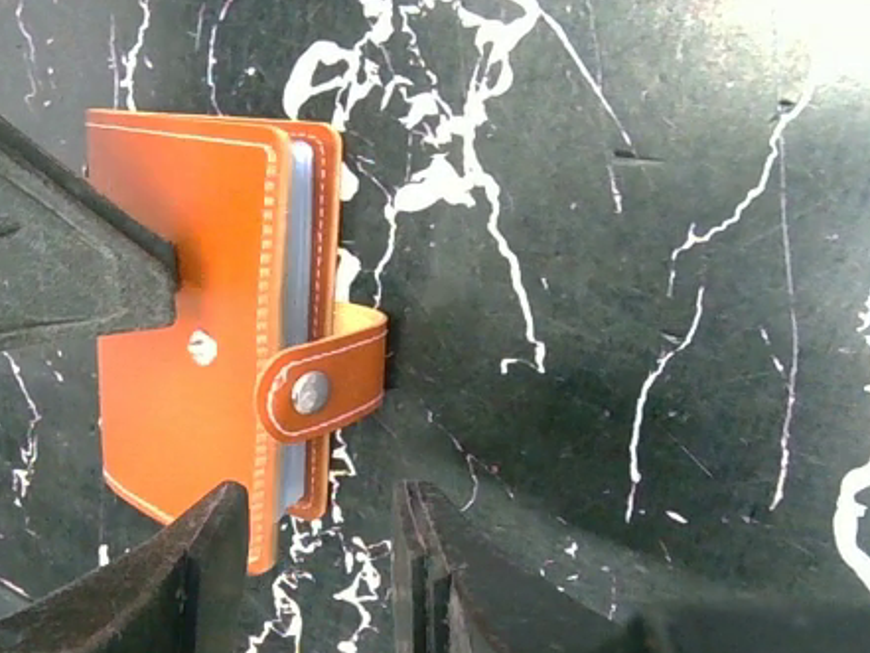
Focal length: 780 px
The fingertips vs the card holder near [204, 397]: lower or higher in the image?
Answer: Lower
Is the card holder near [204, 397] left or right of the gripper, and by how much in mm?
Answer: 28 mm to the left
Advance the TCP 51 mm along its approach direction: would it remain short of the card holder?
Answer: No
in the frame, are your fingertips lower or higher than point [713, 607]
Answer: Higher
